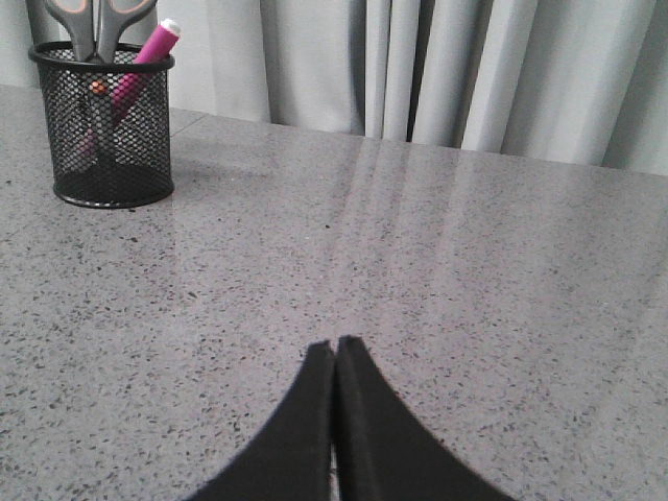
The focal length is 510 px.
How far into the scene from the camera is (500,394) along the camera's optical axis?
23.0 cm

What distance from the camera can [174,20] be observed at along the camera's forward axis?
57.5 cm

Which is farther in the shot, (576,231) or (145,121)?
(576,231)

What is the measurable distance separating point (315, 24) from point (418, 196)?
0.266 meters

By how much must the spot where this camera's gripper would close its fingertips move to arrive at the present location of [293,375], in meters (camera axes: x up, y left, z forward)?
(-0.028, 0.020, 0.110)

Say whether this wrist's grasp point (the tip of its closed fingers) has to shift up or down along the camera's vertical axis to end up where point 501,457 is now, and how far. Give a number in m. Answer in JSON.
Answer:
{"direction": "down", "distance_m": 0.052}

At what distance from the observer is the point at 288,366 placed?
9.12 inches

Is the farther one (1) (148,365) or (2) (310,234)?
(2) (310,234)

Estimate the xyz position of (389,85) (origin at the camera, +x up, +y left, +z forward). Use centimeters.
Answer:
(17.7, -5.9, 58.5)

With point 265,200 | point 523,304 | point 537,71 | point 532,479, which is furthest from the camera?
point 537,71

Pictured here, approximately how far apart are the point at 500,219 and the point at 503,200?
0.154ft

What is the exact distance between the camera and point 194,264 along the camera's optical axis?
0.991 ft

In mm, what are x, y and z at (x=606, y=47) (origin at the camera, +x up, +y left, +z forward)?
(200, -280, 536)

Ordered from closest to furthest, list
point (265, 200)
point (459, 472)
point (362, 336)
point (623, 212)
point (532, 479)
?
point (459, 472), point (532, 479), point (362, 336), point (265, 200), point (623, 212)

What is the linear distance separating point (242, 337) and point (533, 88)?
0.489m

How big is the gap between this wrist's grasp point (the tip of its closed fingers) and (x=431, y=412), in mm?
113

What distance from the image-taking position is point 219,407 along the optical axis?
8.15 inches

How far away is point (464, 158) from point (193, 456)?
0.453 metres

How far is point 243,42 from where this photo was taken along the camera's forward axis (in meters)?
0.577

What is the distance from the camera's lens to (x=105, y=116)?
0.331 meters

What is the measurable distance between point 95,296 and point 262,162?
0.247m

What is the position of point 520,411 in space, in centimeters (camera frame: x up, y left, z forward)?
(-7.4, -7.9, 22.2)

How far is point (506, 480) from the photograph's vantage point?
0.622 feet

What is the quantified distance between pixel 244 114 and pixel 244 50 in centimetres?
7.2

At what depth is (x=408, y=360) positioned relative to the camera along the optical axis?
9.63 inches

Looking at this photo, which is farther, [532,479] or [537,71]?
[537,71]

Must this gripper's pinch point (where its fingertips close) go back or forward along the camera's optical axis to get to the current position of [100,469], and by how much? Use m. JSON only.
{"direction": "forward", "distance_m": 0.060}
